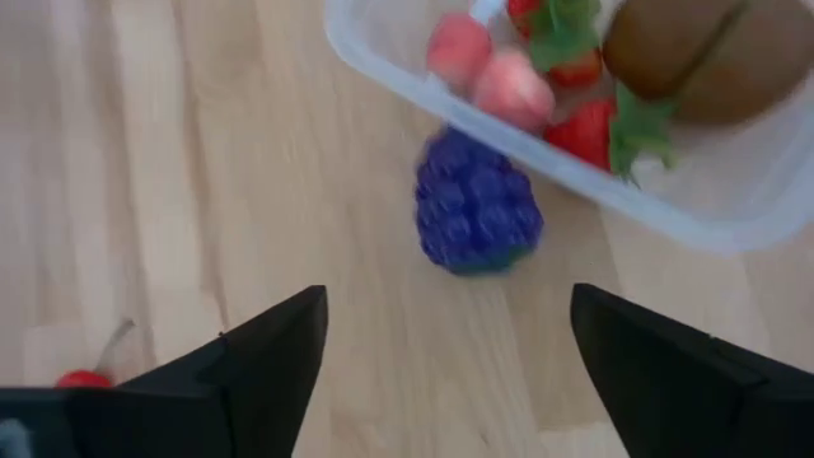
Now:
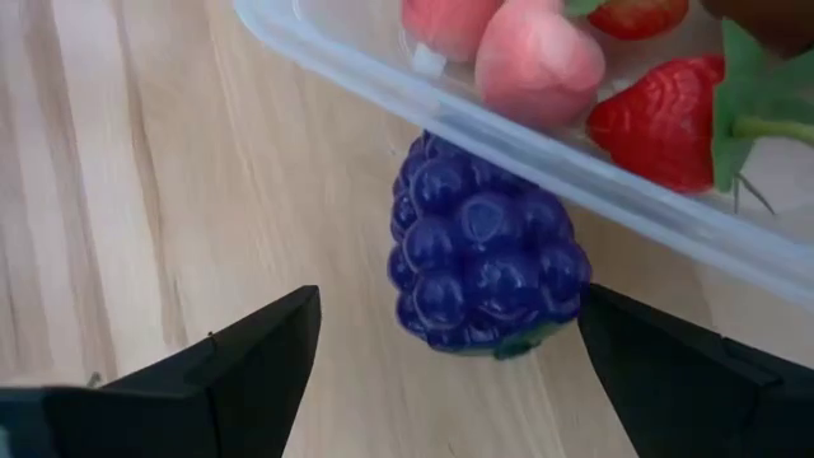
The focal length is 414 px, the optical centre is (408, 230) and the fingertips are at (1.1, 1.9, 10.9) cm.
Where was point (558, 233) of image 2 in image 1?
[525, 194]
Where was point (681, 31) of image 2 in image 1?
[595, 85]
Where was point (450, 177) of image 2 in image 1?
[462, 155]
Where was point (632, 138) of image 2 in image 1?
[568, 144]
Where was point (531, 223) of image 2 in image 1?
[511, 189]
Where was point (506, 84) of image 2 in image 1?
[496, 104]
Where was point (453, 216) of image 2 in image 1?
[464, 183]
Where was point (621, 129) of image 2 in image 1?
[562, 139]
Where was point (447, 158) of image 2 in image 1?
[459, 144]
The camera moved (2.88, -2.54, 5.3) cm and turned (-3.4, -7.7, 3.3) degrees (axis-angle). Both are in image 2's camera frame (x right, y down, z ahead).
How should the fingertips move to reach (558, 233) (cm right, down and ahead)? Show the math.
Same point in image 1: (525, 194)
Lens distortion: small
Corrected for the turn = (525, 194) rotated by (3.4, 7.7, -3.3) degrees = (586, 158)
Shift in y = 158 - 233 = -75 px
Pixels from centre = 158 - 230 = -72 px
Depth = (focal length · move down - pixels from centre · move ahead) / shift = (414 · (-2.54) - (-72) · 5.3) / (-75) = (-1051.56 - (-381.6)) / (-75) = -669.96 / (-75) = 8.9 cm
Right of the camera = (x - centre x) · depth / focal length = (558 - 408) · 8.9 / 414 = 3.2 cm
Down from the camera = (y - centre y) · depth / focal length = (233 - 230) · 8.9 / 414 = 0.1 cm
Offset = (right, down, depth) - fingertips = (3.2, 0.1, 8.9) - (1.1, 1.9, 10.9) = (2.1, -1.8, -2.0) cm
Between the fingers? no
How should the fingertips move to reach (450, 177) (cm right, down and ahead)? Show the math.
Same point in image 1: (462, 155)
Lens distortion: small
Corrected for the turn = (462, 155) rotated by (3.4, 7.7, -3.3) degrees = (516, 122)
Shift in x = 516 - 450 = 66 px
Pixels from centre = 516 - 408 = 108 px
Depth = (focal length · move right - pixels from centre · move ahead) / shift = (414 · 2.88 - 108 · 5.3) / 66 = (1192.32 - 572.4) / 66 = 619.92 / 66 = 9.4 cm
Right of the camera = (x - centre x) · depth / focal length = (450 - 408) · 9.4 / 414 = 1.0 cm
Down from the camera = (y - centre y) · depth / focal length = (177 - 230) · 9.4 / 414 = -1.2 cm
Offset = (right, down, depth) - fingertips = (1.0, -1.2, 9.4) - (1.1, 1.9, 10.9) = (-0.1, -3.1, -1.5) cm
Between the fingers? no
